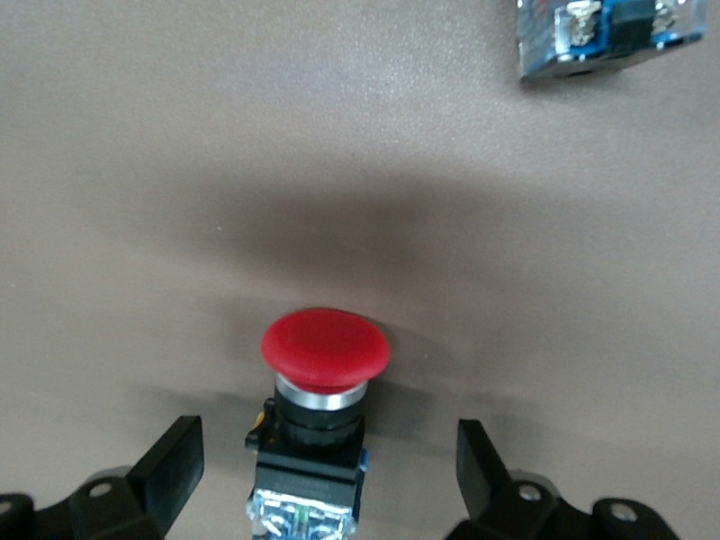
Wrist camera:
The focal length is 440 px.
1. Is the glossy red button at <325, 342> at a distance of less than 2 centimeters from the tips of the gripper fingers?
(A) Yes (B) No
B
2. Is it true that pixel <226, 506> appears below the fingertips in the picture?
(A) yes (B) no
A
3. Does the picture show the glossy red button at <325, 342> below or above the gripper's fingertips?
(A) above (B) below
A
